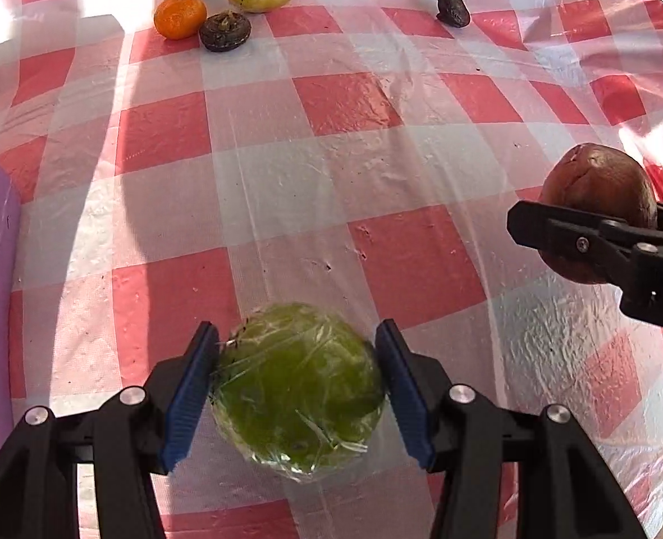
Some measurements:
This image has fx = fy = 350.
Measured from the camera, the point at (293, 3) is 24 cm away.
The z-distance from the camera to the point at (157, 450) is 6 cm.
The photo places the point at (107, 126) at a depth of 17 cm.
